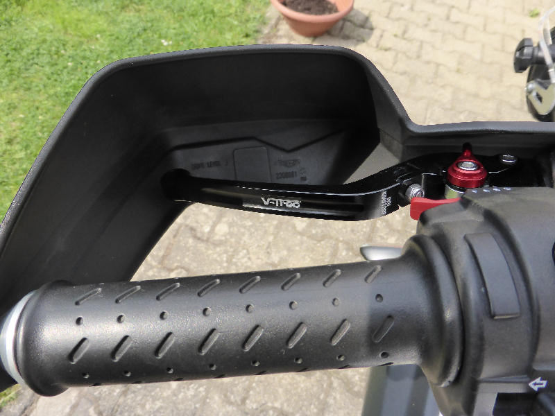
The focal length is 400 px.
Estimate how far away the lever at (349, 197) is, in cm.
20.1
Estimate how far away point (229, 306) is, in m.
0.11
